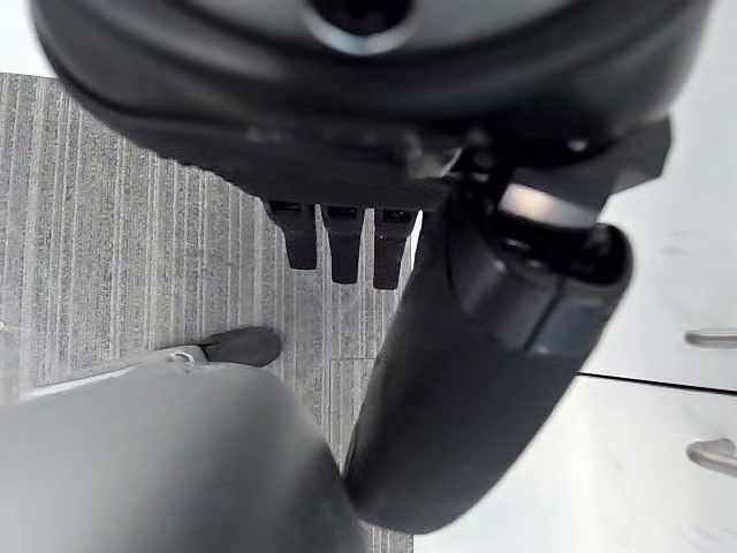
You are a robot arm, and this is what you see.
camera distance: point (139, 255) less than point (552, 410)?
No.
Along the viewing direction, how far away is point (385, 97)? I need it in cm. Round it.
~4 centimeters.
How far back from the lens is point (177, 322)? I need it in cm. Round it.
~52 centimeters.
